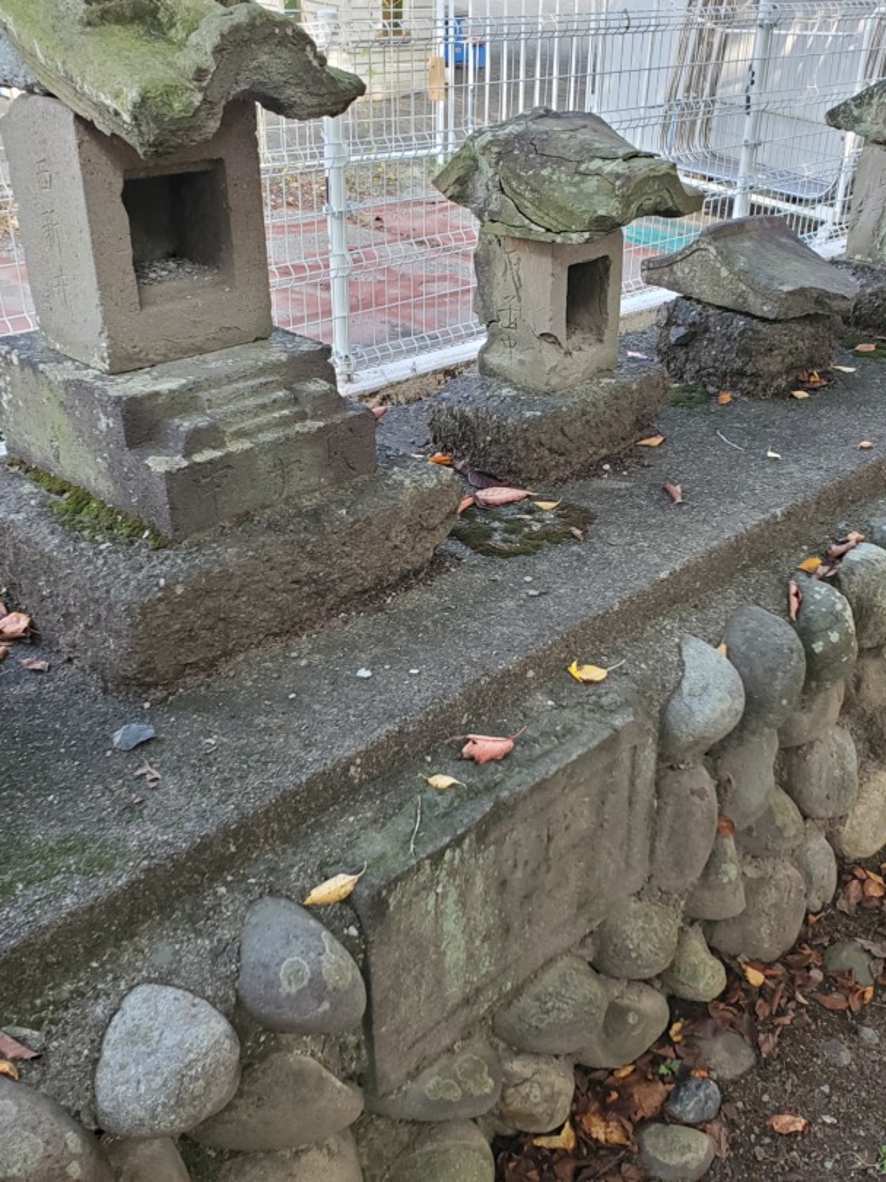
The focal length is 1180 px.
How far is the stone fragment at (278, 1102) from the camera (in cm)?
204.9
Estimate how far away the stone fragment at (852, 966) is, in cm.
265.5
